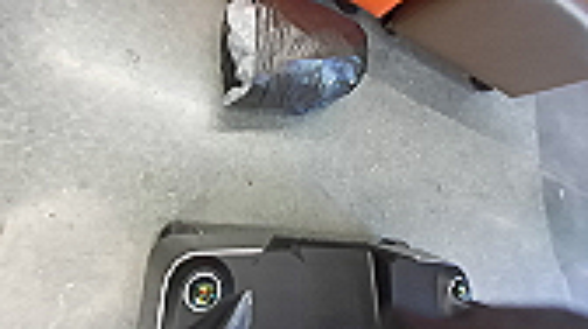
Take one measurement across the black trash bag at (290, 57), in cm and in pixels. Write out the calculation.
Actual size ≈ 35.5 cm
Endpoints: (222, 57), (365, 57)
Apparent size = 365 − 222 = 143 px
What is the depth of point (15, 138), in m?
0.64
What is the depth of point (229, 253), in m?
0.52
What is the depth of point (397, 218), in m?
1.03
